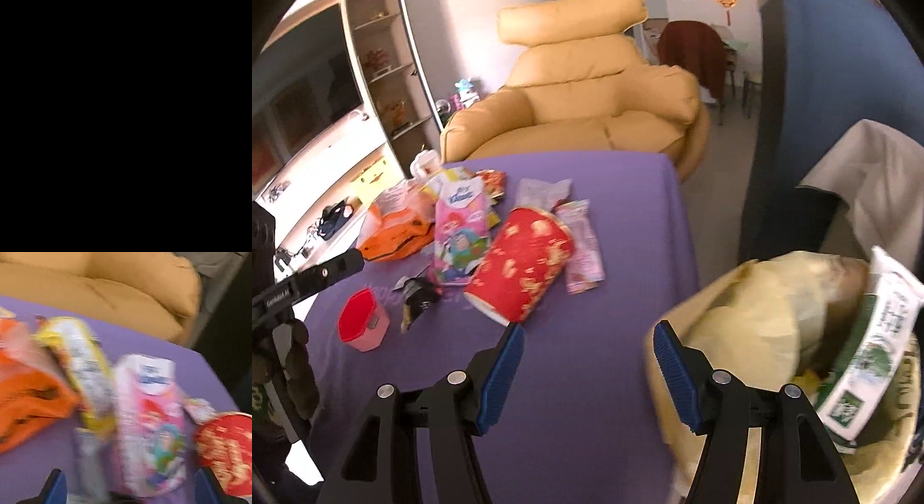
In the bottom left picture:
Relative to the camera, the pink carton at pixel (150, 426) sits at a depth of 218 millimeters.
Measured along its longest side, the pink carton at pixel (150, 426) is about 117 millimeters.
